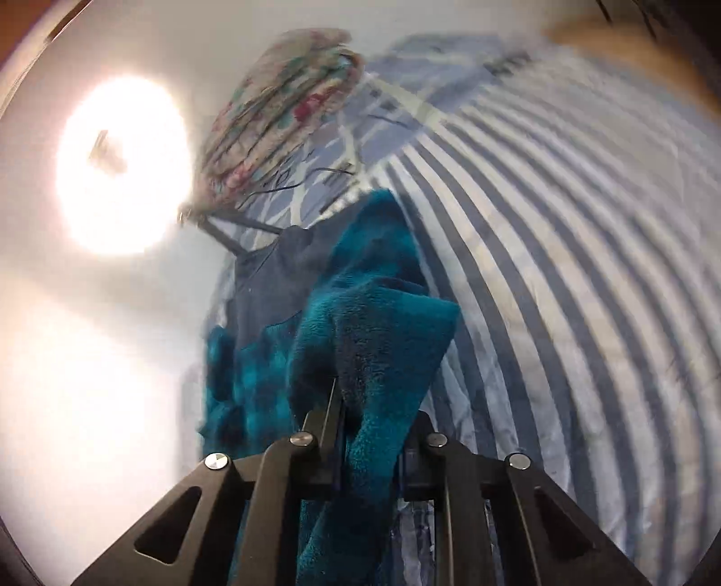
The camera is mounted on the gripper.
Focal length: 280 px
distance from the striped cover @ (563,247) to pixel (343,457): 0.156 metres.
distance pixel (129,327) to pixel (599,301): 0.827 metres.
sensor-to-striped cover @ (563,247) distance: 0.127 metres.
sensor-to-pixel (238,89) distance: 0.611 metres.
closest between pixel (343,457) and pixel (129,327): Pixel (343,457).
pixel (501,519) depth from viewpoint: 0.051 metres.
